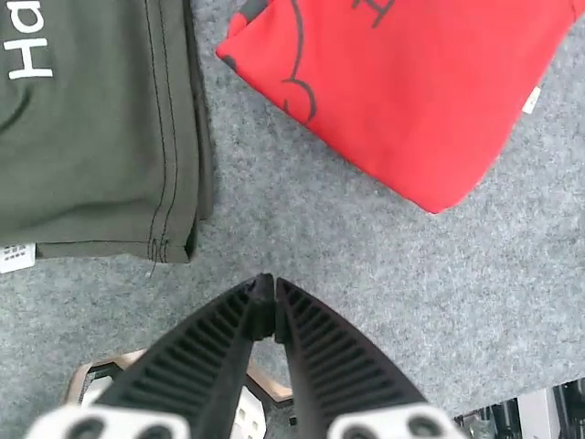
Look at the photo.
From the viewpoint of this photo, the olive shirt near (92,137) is 21.7 cm away.
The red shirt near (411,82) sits 20.4 cm from the camera.
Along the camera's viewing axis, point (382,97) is 20.4 cm out.
